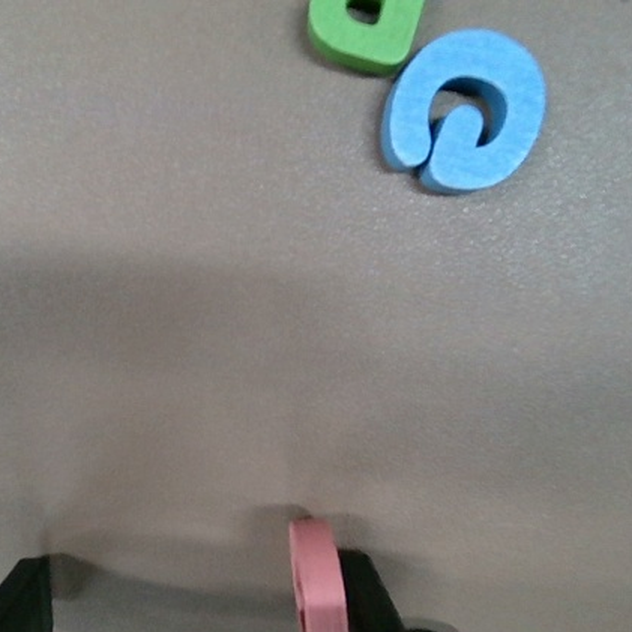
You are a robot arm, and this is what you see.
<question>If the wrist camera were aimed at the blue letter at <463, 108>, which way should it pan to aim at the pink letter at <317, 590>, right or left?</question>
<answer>left</answer>
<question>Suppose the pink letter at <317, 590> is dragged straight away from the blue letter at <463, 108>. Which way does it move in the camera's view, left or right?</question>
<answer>left</answer>
